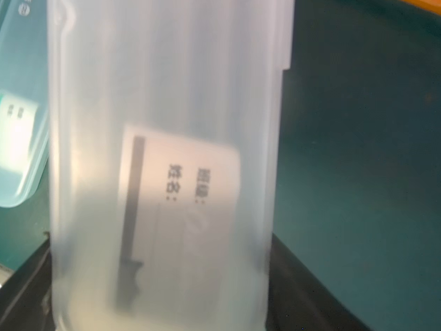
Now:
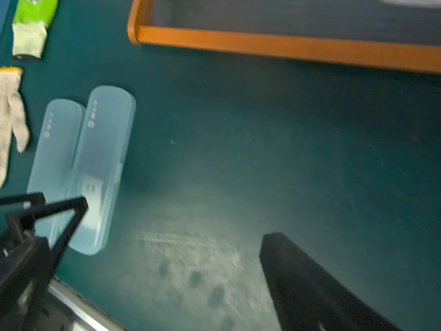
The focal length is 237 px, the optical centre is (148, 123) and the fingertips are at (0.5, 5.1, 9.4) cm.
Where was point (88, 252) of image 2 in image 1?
[5, 202]
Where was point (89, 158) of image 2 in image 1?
[15, 64]
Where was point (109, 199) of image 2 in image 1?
[47, 130]
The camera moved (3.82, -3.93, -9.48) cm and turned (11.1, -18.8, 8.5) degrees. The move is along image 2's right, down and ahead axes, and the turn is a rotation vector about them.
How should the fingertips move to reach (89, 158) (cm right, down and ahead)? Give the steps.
In image 1: (15, 64)
Lens distortion: small, but non-square pixels can throw off triangulation
Depth ~ 34.1 cm
Right of the camera ~ -8.5 cm
Down from the camera ~ 4.6 cm
From the fingertips = (right, down, depth) - fingertips = (-8.5, 4.6, 34.1) - (0.5, 5.1, 9.4) = (-9.0, -0.5, 24.7) cm
Would closing now pinch that exact spot? no
